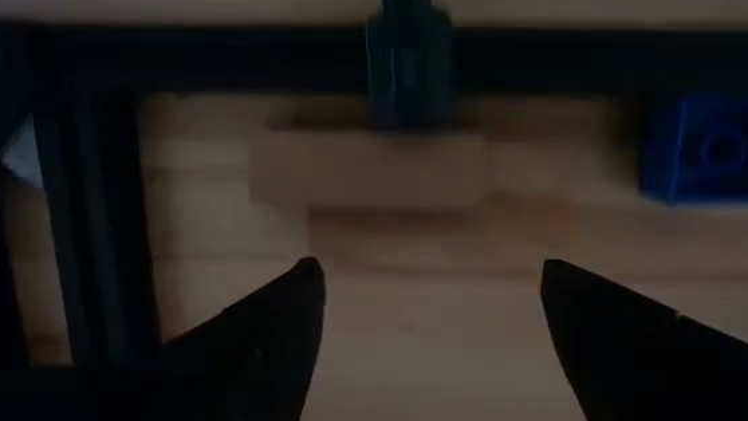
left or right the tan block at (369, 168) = Left.
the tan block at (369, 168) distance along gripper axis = 3.8 cm.
